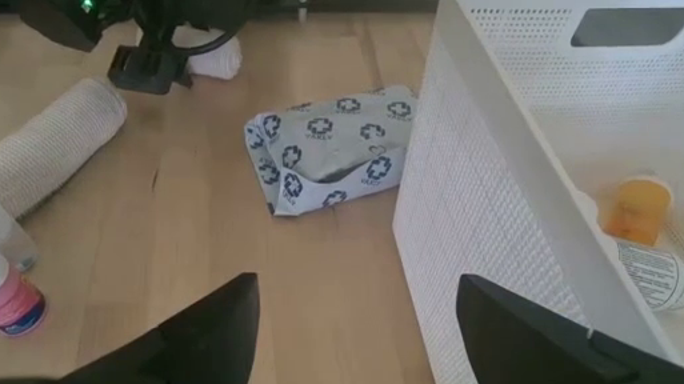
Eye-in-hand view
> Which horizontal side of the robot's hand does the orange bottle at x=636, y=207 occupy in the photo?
Right
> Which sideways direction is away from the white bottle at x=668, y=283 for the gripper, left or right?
Left
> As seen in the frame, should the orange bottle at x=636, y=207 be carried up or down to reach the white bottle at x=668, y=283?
Down
